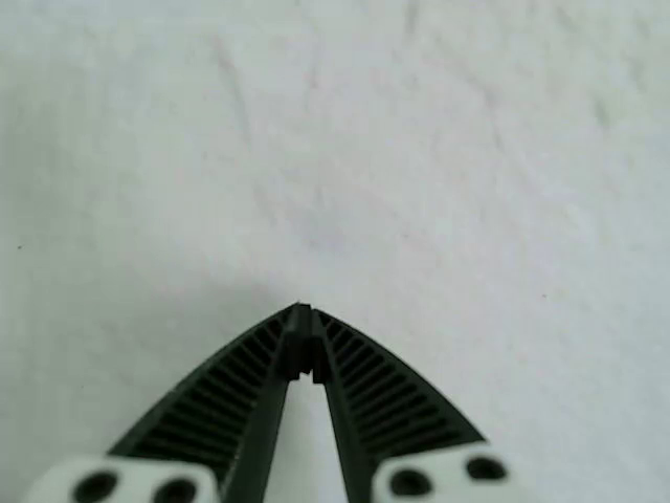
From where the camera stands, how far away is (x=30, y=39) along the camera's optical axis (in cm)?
15.7

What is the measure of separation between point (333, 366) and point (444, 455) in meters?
0.03

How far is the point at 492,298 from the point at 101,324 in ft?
0.38

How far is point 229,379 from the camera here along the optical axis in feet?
0.32

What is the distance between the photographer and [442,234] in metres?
0.14

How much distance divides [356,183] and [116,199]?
0.244ft

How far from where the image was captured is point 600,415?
0.434 ft

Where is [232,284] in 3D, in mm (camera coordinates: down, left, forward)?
(10, 31, 142)

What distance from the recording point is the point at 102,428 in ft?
0.45

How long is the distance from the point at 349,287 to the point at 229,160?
54mm

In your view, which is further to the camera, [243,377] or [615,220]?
[615,220]

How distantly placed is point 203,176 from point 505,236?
94 mm

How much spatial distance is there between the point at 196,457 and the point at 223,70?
0.12 m

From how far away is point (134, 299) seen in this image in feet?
0.47

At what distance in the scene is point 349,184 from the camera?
0.477 ft

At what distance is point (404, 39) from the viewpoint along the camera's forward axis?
0.499ft

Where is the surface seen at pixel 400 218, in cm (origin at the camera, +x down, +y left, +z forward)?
(-1.0, -2.0, 14.3)

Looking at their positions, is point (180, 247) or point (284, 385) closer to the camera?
point (284, 385)

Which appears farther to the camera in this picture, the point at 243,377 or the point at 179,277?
the point at 179,277

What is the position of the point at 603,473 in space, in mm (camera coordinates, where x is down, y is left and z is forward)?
(61, -74, 130)

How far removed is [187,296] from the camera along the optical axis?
14.2 cm
